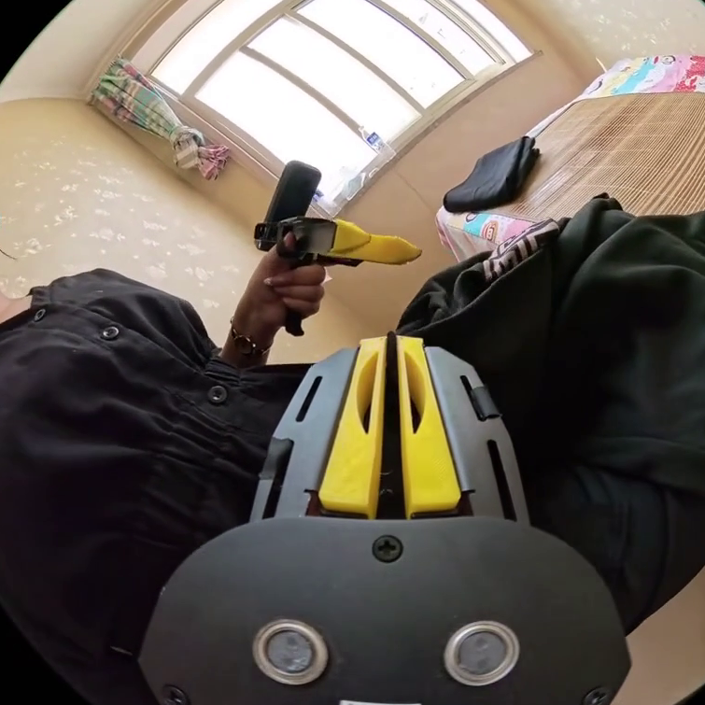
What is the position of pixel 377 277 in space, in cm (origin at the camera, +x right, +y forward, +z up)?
(16.3, 167.7, 49.7)

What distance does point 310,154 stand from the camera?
1.420 meters

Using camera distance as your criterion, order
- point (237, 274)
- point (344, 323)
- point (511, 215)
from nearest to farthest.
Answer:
point (511, 215)
point (237, 274)
point (344, 323)

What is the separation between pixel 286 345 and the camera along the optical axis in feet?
3.492

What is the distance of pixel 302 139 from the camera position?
4.498 ft

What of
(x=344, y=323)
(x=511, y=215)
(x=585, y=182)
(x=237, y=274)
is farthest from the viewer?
(x=344, y=323)

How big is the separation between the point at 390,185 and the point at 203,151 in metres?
1.174

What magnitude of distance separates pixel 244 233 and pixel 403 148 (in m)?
1.101

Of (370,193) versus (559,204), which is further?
(370,193)

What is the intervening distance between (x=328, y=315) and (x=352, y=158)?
3.439 feet

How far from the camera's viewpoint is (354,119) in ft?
4.239

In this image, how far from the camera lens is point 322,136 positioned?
1.359 meters

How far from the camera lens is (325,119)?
4.250 ft

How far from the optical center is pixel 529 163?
1.830 feet

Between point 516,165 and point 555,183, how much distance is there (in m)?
0.166

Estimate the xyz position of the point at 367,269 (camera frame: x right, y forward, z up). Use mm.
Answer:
(92, 1646, 544)

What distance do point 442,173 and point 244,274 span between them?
1280 mm

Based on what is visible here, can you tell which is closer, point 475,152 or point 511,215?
point 511,215

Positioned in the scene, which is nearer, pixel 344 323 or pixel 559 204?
pixel 559 204

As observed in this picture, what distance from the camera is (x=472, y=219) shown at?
27.14 inches

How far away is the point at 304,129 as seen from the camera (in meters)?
1.335

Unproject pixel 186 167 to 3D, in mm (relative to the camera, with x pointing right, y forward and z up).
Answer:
(-1066, 1186, 1112)

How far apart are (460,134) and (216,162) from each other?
1.481m
